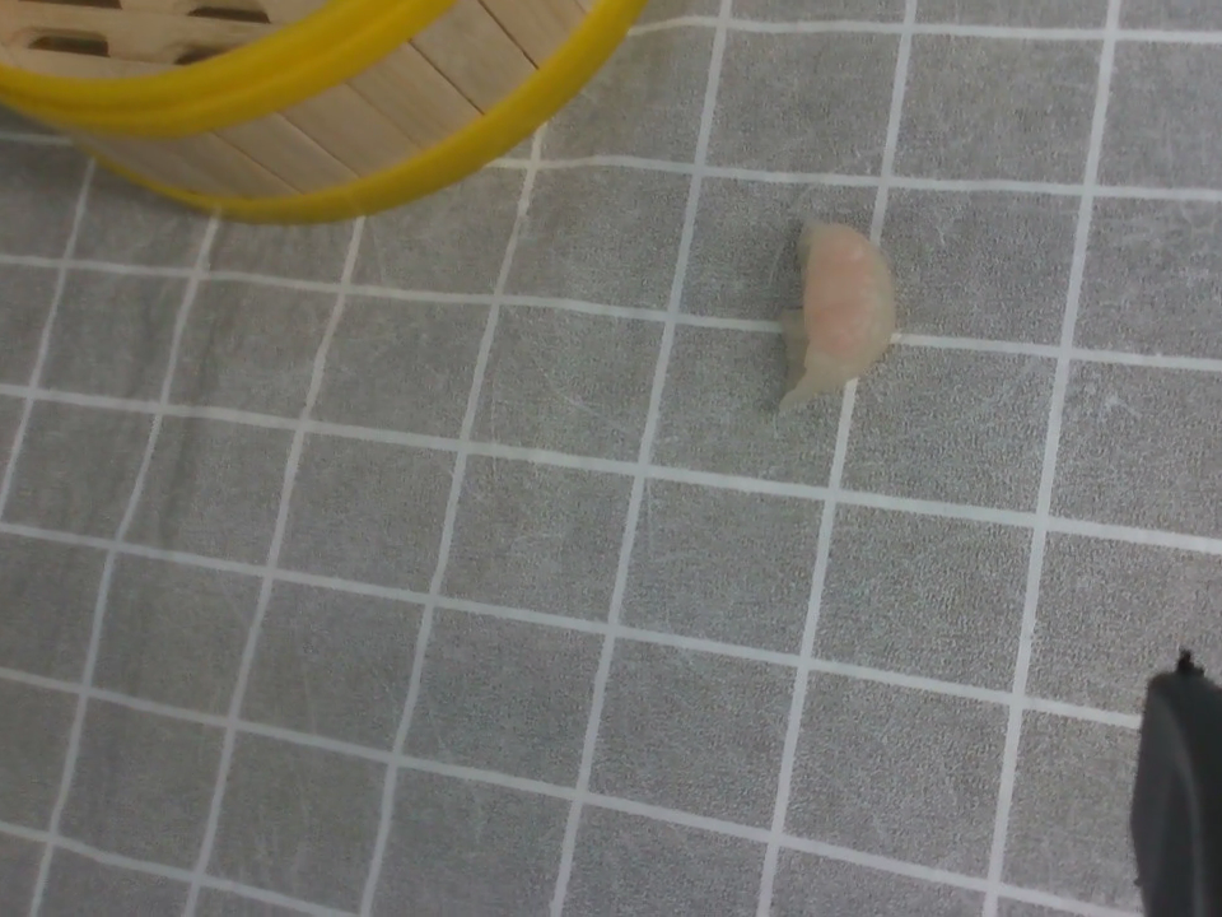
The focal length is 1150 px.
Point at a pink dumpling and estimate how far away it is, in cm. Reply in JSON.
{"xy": [838, 313], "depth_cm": 26.3}
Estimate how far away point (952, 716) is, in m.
0.253
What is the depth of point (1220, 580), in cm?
24.5
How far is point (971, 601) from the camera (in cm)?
25.8
